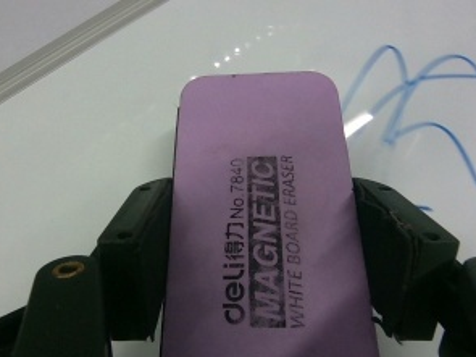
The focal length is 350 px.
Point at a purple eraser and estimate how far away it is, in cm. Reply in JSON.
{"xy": [268, 312], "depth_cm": 7.5}
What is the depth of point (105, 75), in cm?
16.2
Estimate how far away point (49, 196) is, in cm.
14.0
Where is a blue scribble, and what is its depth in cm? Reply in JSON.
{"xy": [397, 131], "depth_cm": 13.0}
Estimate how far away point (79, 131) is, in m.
0.151
